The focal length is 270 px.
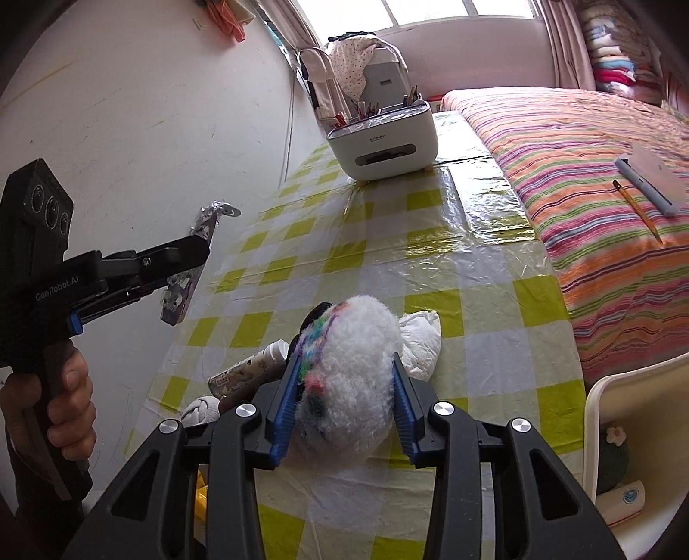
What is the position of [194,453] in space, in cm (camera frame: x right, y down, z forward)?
(-4.6, 5.0, 6.1)

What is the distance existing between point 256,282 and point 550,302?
0.397 m

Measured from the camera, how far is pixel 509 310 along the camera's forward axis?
8.21 inches

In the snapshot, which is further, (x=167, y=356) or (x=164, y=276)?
(x=167, y=356)

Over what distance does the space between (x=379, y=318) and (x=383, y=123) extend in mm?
395

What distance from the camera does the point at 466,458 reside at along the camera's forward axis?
54 millimetres

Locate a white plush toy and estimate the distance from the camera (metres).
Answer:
(349, 379), 0.094 metres

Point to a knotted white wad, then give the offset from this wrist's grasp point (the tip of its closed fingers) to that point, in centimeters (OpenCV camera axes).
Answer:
[200, 409], offset (-14.3, 7.8, 8.6)

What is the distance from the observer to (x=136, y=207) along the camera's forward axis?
49.7 cm

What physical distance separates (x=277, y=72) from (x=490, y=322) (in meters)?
1.571

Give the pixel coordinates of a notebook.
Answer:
(650,177)

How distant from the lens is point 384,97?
1.613 metres

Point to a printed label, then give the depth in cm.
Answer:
(250, 373), 24.6 cm

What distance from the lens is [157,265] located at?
116 millimetres

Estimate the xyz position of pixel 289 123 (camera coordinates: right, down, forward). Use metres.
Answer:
(-0.282, -0.872, 1.142)

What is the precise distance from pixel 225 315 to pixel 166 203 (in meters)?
0.466

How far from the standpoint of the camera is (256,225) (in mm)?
587

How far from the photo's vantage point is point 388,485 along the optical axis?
154mm

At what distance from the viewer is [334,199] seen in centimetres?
51.0

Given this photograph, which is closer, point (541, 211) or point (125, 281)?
point (125, 281)
